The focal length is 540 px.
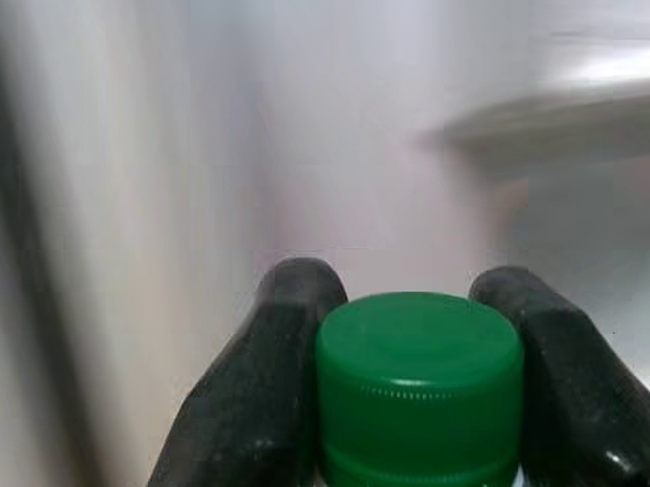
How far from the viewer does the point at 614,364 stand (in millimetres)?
62

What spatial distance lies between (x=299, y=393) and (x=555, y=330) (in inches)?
1.32

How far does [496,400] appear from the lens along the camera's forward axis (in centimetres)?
6.0

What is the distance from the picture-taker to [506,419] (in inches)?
2.42

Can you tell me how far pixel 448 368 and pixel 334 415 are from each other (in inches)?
0.57

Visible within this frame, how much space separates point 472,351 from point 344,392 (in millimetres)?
16

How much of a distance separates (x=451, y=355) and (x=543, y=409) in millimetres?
12

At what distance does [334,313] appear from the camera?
0.241ft

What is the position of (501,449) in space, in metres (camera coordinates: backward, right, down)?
(-0.062, 0.021, 0.024)

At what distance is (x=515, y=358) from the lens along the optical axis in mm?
62

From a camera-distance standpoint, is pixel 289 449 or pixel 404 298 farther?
pixel 404 298

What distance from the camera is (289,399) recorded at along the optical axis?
0.193 ft

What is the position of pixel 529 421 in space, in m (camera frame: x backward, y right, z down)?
(-0.065, 0.025, 0.022)

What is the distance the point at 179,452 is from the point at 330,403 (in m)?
0.017

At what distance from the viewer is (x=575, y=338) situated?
0.065 metres

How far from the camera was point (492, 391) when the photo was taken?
2.32 inches

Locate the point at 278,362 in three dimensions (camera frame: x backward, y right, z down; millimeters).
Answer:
(-63, -5, 14)

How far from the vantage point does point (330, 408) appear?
6.4 centimetres
